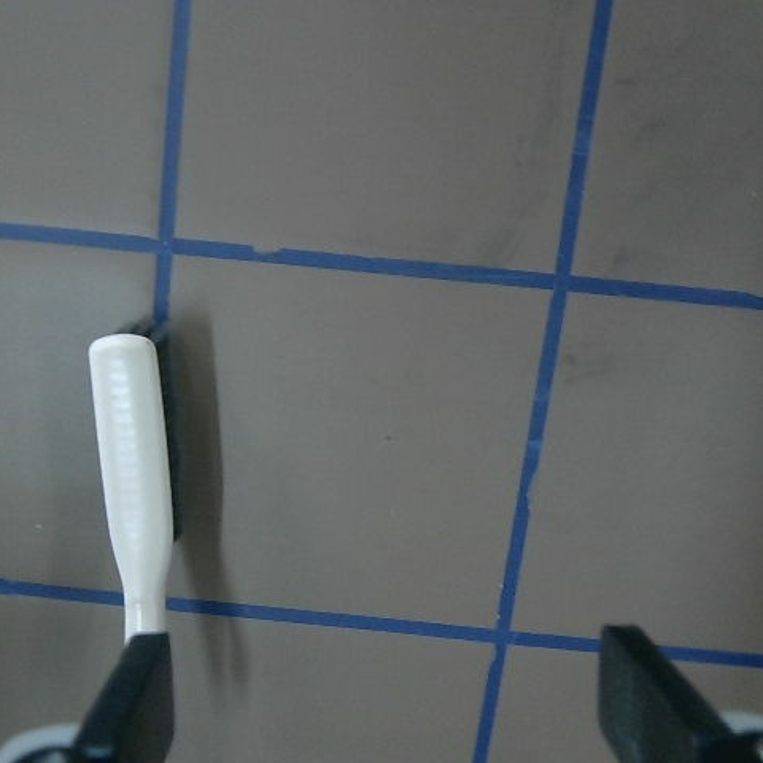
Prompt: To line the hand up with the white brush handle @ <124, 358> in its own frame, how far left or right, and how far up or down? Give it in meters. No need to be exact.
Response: Left: 0.13 meters; up: 0.05 meters

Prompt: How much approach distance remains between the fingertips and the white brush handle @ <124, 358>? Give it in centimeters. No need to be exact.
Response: Approximately 25 centimeters

